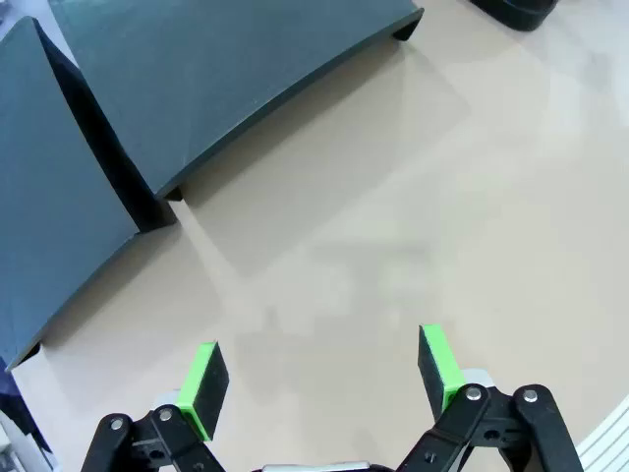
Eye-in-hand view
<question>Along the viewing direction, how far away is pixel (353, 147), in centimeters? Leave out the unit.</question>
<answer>25.3</answer>
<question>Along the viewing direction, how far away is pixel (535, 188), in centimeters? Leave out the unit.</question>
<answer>22.9</answer>
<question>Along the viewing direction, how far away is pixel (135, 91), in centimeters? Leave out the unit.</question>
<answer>19.9</answer>
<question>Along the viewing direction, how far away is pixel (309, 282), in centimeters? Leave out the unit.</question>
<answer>24.9</answer>
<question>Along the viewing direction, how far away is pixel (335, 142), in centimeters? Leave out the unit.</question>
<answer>25.5</answer>
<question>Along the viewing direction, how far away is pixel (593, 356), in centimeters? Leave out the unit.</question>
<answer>20.9</answer>
